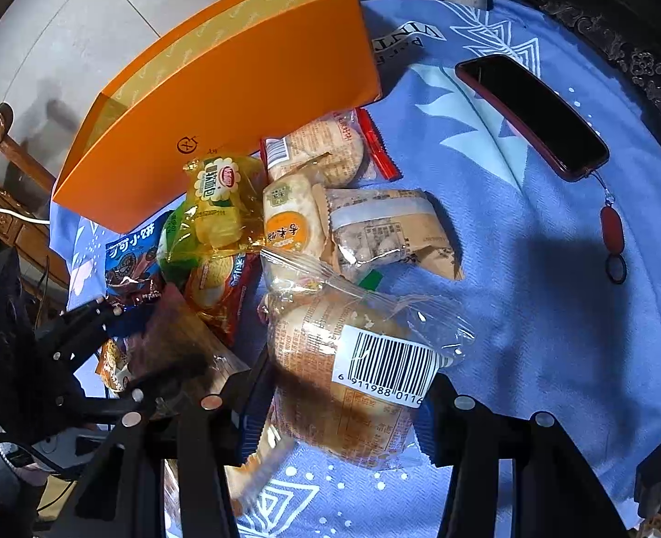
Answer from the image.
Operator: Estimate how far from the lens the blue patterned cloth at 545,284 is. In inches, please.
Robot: around 5.7 in
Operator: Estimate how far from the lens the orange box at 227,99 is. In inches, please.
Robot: around 7.3 in
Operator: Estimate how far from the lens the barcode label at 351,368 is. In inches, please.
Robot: around 3.6 in
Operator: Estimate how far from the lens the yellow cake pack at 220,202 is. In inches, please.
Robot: around 7.2 in
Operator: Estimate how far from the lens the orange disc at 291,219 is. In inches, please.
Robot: around 6.6 in
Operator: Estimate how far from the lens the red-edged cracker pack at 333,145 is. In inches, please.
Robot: around 8.2 in
